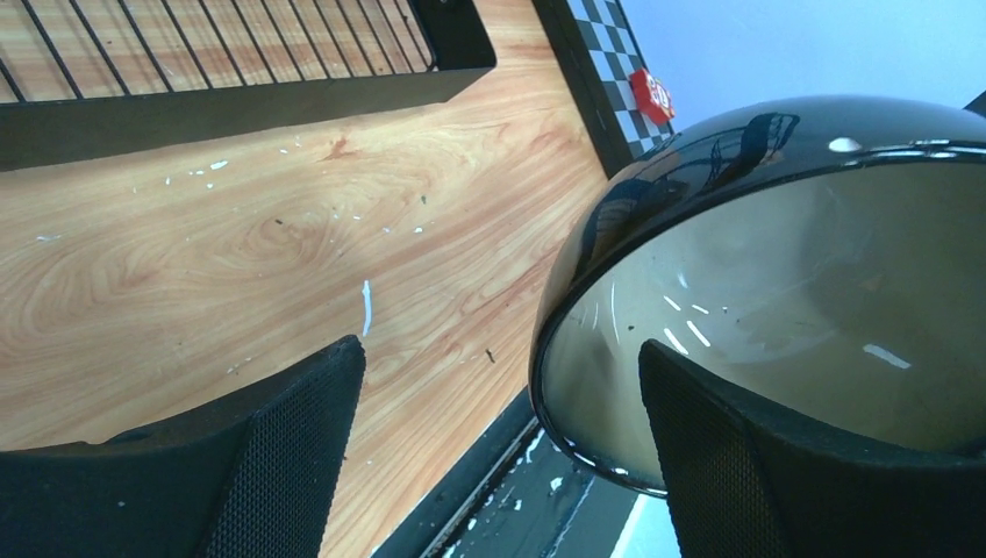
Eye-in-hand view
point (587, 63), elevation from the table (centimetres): 3.1
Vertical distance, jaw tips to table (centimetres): 14.8
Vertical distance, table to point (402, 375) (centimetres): 0.0
